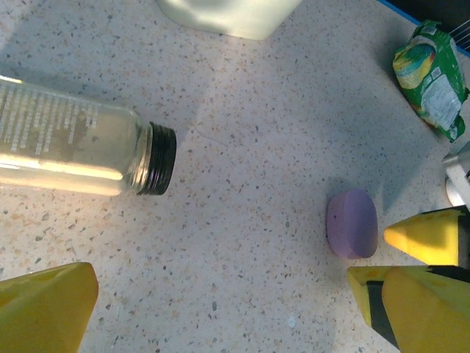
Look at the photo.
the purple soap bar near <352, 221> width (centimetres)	4.5
